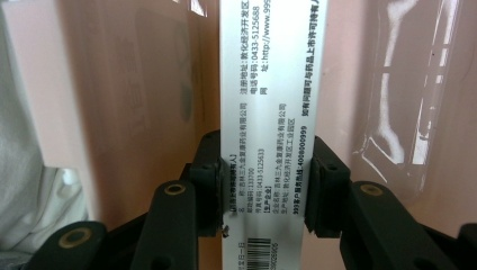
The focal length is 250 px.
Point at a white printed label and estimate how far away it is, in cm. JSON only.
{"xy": [272, 30], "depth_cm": 5.8}
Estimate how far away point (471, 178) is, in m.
0.169
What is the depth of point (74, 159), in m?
0.050
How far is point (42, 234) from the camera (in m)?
0.250
